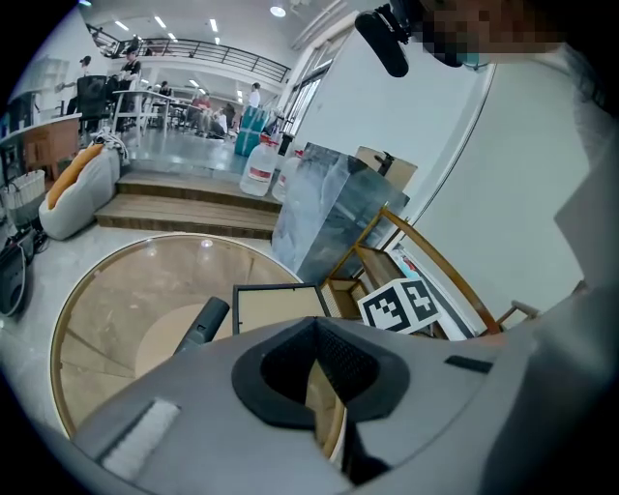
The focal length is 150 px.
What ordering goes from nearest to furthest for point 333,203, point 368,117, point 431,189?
point 333,203 < point 431,189 < point 368,117

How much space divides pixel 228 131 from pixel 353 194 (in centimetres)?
502.9

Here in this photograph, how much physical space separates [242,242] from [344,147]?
51.77 inches

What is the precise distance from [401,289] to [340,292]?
2.933ft

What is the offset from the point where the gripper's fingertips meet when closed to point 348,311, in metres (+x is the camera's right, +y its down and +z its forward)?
(0.228, 0.373, 0.781)

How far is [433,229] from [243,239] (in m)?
1.40

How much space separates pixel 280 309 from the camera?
324 mm

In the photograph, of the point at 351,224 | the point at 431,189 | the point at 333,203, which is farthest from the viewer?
the point at 431,189

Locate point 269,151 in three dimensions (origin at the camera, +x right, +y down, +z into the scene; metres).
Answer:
(-0.377, -0.839, 1.131)

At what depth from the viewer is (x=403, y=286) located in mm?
158

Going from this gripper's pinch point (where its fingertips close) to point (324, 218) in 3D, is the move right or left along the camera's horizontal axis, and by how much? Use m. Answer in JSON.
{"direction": "right", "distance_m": 0.045}

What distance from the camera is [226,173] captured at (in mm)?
1284

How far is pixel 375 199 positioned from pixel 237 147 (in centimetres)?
269.7

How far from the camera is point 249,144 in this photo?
7.047 ft

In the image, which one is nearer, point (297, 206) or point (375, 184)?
point (375, 184)

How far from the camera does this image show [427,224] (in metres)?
0.87

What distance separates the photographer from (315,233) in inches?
26.19

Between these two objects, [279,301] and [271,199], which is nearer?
[279,301]

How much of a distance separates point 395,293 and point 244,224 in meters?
1.14

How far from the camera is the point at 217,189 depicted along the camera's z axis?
112.4 centimetres

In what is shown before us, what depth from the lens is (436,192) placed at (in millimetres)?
804

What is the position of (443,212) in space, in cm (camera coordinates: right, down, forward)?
(87.8, -22.9, 77.5)

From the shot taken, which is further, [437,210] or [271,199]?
[271,199]

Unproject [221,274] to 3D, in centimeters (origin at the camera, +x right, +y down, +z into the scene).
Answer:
(-28.8, 8.9, 42.1)

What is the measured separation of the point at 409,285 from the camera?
0.16 m

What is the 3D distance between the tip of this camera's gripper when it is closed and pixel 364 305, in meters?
0.10

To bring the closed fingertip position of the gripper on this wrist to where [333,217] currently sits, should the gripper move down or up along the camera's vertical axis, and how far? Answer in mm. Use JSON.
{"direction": "up", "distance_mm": 181}
